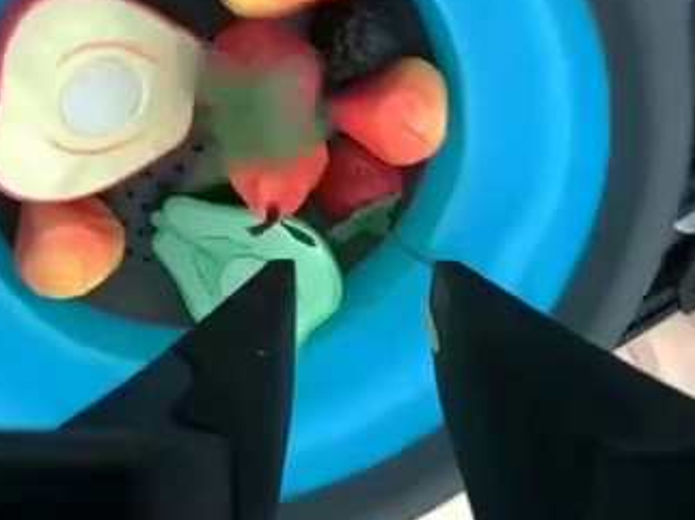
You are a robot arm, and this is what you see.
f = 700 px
1. How does the arm need to move the fingertips, in the gripper frame, to reach the orange-red fruit near <391, 108> in m?
right 0.016 m, up 0.001 m, forward 0.099 m
2. Tell me how much farther the gripper must advance to line up with the red strawberry near <363, 180>.
Options: 0.105 m | 0.151 m
0.105 m
3. am I lined up on the red strawberry near <363, 180> to within 0.01 m
Options: No | Yes
No
